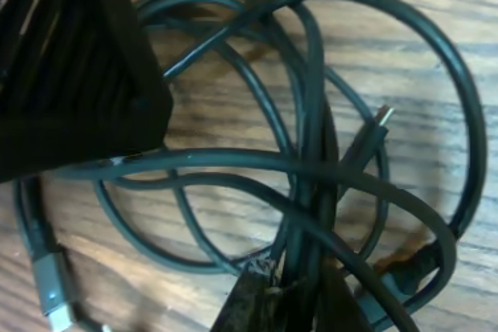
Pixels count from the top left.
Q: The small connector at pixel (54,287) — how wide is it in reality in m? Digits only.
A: 0.012
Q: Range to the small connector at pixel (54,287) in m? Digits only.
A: 0.163
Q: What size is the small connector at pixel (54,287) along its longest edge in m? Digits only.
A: 0.029
